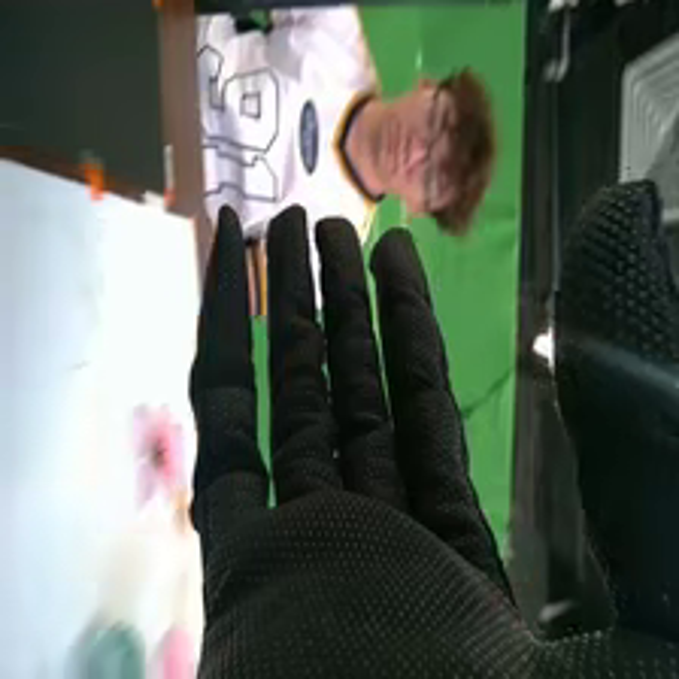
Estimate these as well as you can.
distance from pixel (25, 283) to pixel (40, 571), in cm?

8.9 centimetres.

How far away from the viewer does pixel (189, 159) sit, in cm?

42.6 centimetres.

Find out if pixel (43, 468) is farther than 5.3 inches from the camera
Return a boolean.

True

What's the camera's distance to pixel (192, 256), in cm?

42.4 centimetres.

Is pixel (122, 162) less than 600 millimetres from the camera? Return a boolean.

True

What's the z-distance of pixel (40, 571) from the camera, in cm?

18.6 centimetres.

